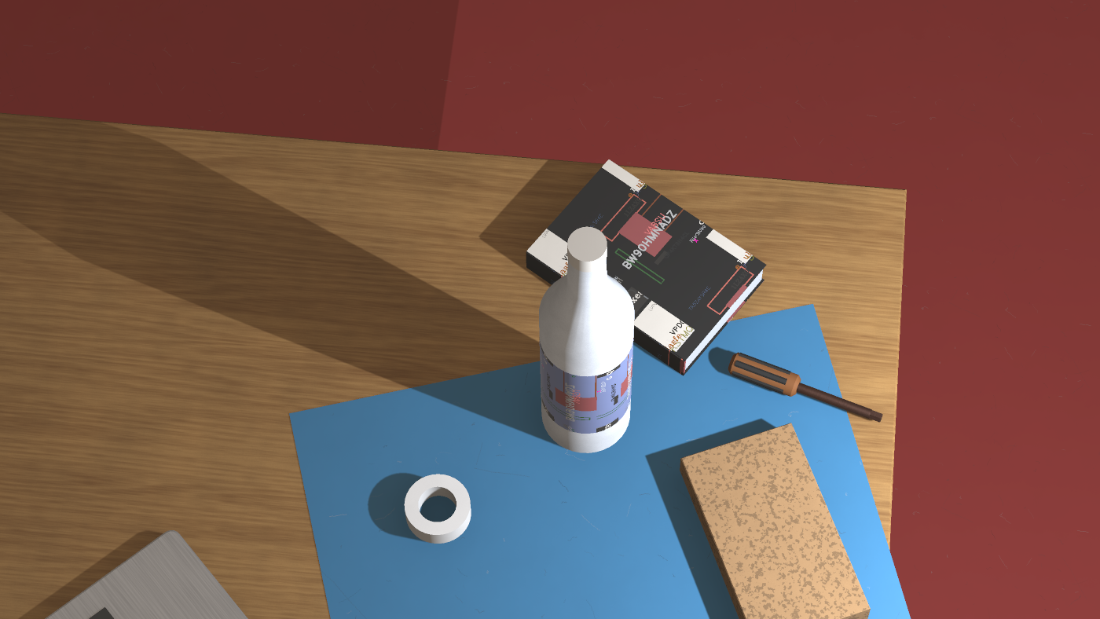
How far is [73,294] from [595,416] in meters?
0.49

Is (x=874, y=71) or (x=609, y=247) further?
(x=874, y=71)

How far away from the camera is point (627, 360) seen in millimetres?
2111

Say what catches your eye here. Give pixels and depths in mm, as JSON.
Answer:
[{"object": "bottle", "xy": [586, 349], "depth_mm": 2057}]

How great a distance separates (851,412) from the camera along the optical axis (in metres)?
2.23

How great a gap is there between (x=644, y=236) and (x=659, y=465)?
0.21 meters

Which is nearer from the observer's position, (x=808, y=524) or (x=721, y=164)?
(x=808, y=524)

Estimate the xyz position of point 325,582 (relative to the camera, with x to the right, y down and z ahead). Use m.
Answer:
(-0.186, 0.227, 2.175)

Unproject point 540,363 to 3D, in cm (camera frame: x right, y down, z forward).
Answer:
(-0.7, 4.4, 213.9)

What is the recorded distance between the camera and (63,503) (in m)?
2.21

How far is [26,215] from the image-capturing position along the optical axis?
233.8cm

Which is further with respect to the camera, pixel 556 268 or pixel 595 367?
pixel 556 268

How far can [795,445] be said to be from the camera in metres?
2.20

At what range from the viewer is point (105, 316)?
7.517 ft

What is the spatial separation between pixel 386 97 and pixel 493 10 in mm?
190

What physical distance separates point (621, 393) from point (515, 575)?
0.582 ft

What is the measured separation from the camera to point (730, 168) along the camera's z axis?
3.31 meters

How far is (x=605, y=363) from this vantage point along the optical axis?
2079 mm
